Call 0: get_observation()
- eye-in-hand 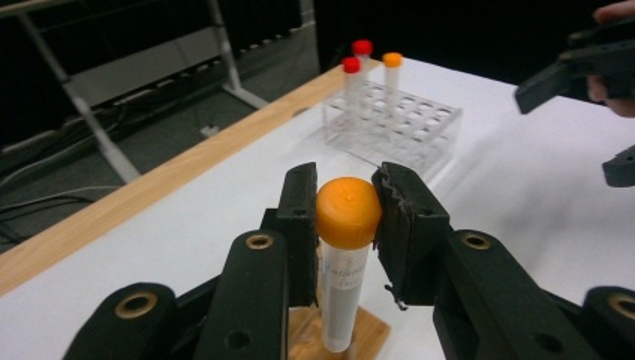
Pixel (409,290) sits 8 cm from the camera.
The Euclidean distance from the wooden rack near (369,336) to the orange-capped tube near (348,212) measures 21 cm.
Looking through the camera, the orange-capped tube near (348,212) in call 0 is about 9 cm away.
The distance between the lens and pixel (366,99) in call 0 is 42 cm.
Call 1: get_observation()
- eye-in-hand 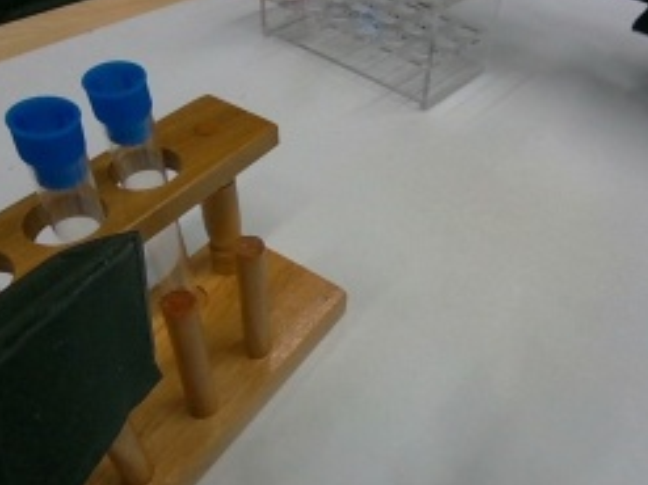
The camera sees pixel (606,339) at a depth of 24 cm.
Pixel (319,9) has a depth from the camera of 40 cm.
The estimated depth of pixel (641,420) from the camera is 22 cm.
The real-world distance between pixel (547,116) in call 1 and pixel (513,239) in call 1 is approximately 13 cm.
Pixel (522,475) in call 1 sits 20 cm from the camera.
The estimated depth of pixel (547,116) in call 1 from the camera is 37 cm.
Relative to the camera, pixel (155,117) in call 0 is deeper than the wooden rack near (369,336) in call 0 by 156 cm.
